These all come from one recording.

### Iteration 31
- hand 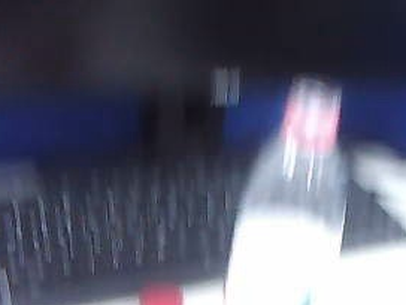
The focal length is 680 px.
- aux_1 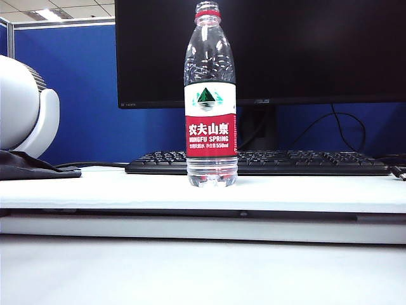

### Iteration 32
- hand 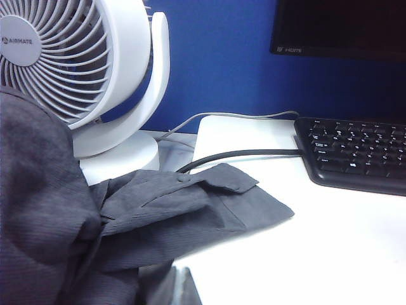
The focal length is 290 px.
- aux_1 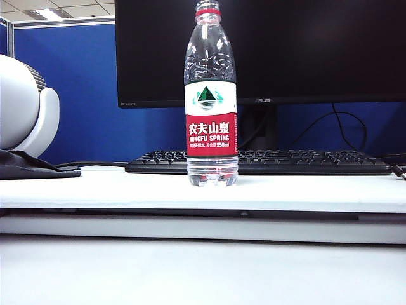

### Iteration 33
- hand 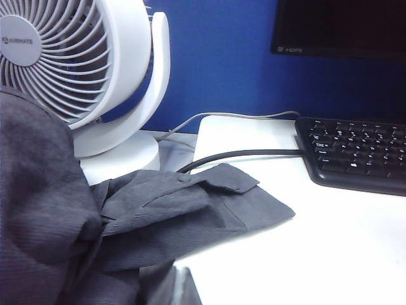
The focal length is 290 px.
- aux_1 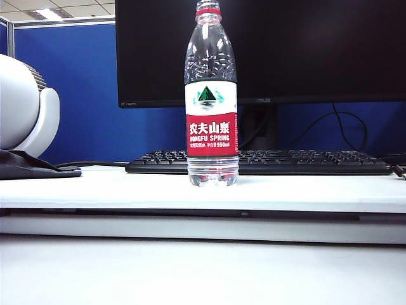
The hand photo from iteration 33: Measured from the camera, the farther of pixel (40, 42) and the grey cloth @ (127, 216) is pixel (40, 42).
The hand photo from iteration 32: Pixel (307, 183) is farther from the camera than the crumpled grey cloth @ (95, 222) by 15.6 cm.
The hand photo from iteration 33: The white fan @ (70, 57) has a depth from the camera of 26.7 cm.
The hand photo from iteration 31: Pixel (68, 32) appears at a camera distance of 53.6 cm.
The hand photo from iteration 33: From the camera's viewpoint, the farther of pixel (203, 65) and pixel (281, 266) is pixel (203, 65).
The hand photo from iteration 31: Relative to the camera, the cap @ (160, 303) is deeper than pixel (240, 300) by 11.2 cm.
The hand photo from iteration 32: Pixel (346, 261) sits 23.7 cm from the camera.
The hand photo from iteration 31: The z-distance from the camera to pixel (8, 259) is 50.4 cm.
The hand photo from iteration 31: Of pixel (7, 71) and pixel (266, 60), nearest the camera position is pixel (7, 71).
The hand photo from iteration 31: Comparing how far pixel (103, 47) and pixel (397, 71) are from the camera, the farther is pixel (397, 71).
